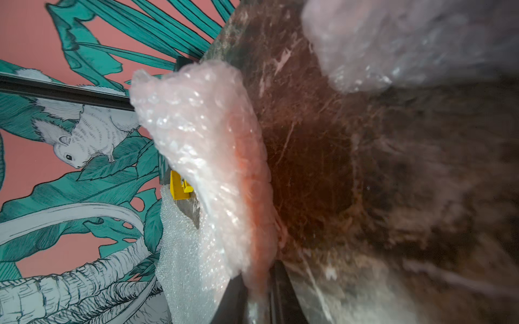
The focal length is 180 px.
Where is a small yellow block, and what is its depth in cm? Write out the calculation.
Pixel: (179, 193)
Opposite edges: (170, 174), (184, 199)
Span in pixels = √((184 − 170)² + (199 − 174)²) = 29 px
Physical span ≈ 5.2 cm
Depth = focal length × physical span / span in pixels = 180 × 5.2 / 29 = 32.3 cm
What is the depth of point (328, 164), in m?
0.109
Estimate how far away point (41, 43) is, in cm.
31.2
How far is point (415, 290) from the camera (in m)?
0.076
